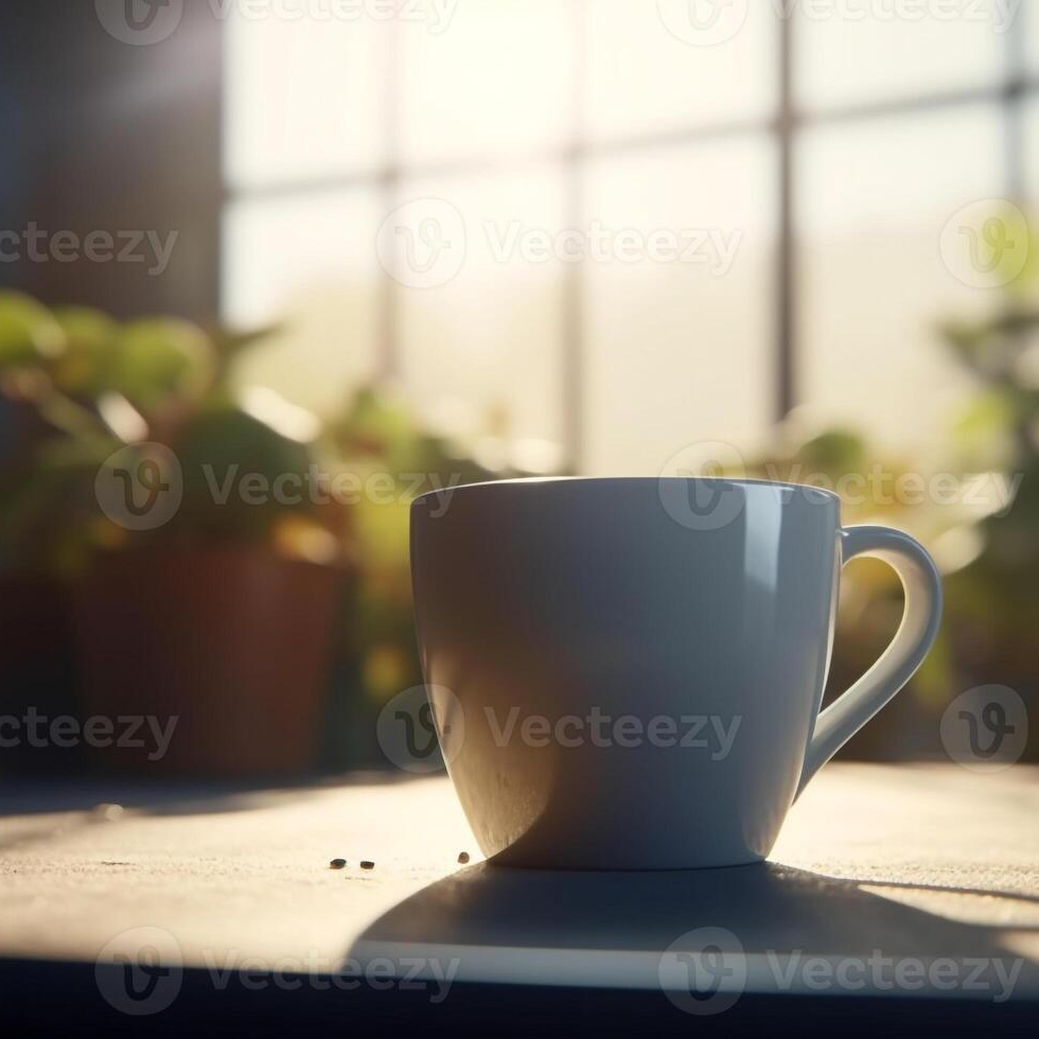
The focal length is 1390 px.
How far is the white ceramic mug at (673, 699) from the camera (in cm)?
39.4
